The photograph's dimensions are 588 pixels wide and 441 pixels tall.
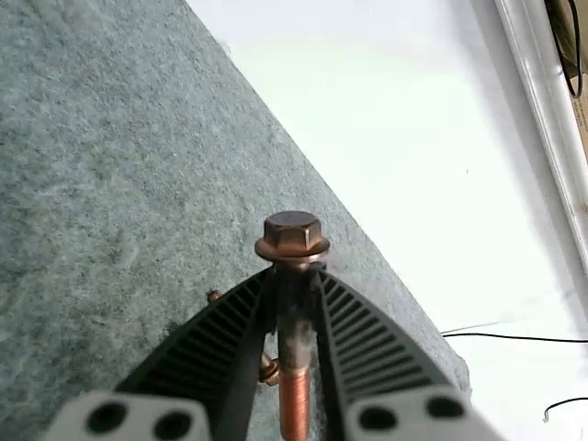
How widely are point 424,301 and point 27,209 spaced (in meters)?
0.608

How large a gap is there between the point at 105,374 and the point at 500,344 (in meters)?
0.734

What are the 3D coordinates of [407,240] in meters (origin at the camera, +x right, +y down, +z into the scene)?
(0.161, 0.027, 0.584)

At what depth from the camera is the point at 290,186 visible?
431 millimetres

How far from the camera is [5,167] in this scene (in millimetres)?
183

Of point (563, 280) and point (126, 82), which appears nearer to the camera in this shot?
point (126, 82)

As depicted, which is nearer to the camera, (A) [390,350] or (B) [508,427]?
(A) [390,350]

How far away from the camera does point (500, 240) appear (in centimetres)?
57.3

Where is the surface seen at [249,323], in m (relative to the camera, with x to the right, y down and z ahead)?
(-0.011, 0.026, 0.105)

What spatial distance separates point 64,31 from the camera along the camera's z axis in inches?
9.66

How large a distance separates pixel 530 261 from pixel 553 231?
0.058m

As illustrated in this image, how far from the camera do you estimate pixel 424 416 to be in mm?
73

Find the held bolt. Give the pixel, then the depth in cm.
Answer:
(292, 237), 11.5 cm

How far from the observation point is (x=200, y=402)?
82 millimetres

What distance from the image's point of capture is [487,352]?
2.495ft

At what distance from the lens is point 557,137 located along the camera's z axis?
45.8 cm

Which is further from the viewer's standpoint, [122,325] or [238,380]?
[122,325]

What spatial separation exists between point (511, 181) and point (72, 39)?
1.574ft
